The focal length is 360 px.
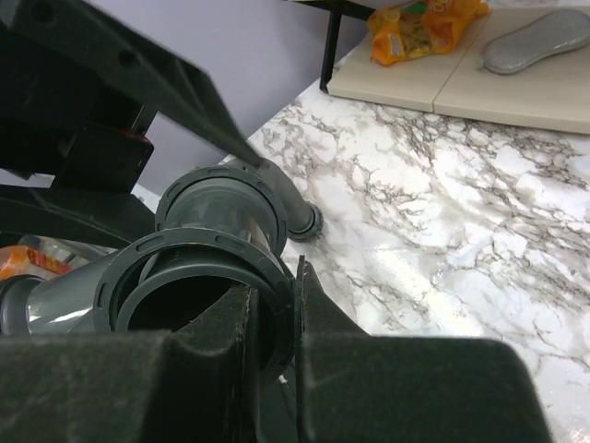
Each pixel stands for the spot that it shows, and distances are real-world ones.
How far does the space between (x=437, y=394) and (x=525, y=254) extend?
1.684 feet

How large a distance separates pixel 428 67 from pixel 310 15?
0.273 m

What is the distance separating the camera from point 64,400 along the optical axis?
0.031 m

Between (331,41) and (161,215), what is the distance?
2.199 ft

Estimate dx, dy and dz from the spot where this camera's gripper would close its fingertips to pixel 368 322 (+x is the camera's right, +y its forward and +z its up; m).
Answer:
(0.104, 0.352, -0.118)

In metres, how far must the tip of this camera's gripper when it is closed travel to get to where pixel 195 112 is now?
0.088

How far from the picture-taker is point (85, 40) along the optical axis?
147mm

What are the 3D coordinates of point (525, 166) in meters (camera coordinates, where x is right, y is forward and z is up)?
(0.328, 0.515, 0.082)

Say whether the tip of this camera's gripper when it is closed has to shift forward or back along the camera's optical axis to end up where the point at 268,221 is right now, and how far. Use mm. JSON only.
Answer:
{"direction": "forward", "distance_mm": 28}

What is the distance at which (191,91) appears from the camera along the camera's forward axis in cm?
18.9

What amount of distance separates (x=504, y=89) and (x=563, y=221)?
230mm

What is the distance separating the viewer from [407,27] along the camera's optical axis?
643 mm

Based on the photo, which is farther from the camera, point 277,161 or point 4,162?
point 277,161

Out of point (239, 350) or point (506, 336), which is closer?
point (239, 350)

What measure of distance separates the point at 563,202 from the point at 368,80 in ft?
1.310

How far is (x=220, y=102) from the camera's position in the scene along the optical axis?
21.4cm

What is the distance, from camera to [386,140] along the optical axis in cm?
64.2

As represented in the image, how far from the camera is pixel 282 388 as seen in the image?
0.505m

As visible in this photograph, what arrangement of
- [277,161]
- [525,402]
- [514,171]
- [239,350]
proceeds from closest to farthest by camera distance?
[525,402]
[239,350]
[514,171]
[277,161]

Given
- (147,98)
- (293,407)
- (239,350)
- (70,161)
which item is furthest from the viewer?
(293,407)

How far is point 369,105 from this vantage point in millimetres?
703

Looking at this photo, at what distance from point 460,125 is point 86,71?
1.865ft

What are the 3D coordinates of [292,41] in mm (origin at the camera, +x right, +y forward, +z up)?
(-10, 757, 383)

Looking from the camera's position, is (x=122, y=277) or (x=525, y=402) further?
(x=122, y=277)

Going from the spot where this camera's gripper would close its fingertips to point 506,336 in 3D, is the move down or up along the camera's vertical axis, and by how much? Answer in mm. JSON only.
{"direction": "down", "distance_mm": 114}

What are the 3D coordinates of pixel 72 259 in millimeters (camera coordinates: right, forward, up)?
(-516, 821, -83)

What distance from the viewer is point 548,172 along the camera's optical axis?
498mm
